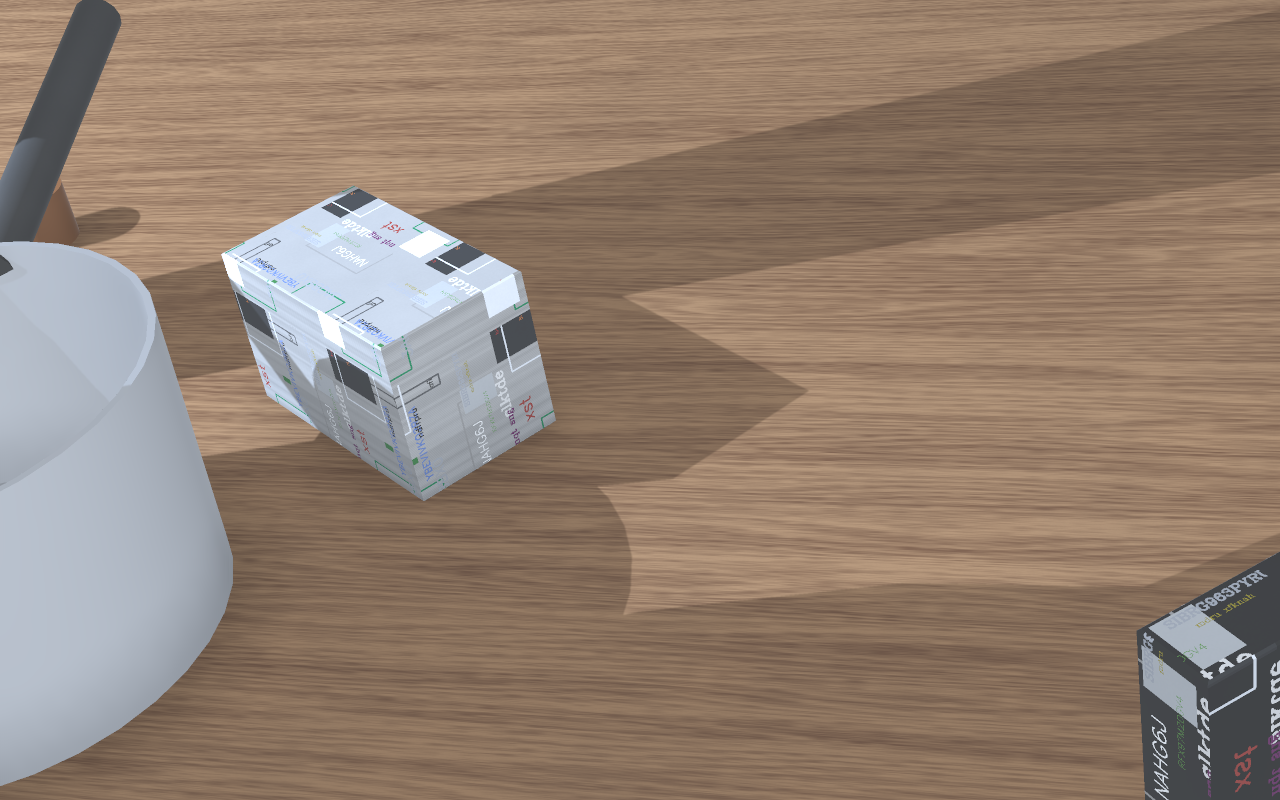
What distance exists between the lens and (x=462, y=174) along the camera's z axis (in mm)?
1094

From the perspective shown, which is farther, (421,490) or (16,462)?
(16,462)

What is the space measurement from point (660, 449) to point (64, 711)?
0.253 meters

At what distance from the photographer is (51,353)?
88.7 centimetres

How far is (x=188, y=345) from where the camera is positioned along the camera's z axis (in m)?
1.001

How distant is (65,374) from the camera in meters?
0.892

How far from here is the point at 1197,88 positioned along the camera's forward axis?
1.039m

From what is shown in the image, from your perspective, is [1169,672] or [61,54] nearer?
[1169,672]

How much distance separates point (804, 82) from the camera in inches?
43.85

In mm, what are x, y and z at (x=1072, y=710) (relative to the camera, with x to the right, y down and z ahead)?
(142, 102, 711)

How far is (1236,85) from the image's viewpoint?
103.5 cm

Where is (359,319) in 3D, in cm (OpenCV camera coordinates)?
(-11.0, -3.2, 84.7)

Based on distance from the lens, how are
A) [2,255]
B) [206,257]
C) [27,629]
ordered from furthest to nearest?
1. [206,257]
2. [2,255]
3. [27,629]

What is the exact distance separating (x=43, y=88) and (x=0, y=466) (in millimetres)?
165

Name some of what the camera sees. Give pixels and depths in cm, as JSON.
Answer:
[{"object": "box", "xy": [392, 338], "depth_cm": 83.1}]

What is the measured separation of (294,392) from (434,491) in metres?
0.093

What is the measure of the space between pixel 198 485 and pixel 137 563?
5.3 cm

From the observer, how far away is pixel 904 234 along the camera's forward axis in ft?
3.196
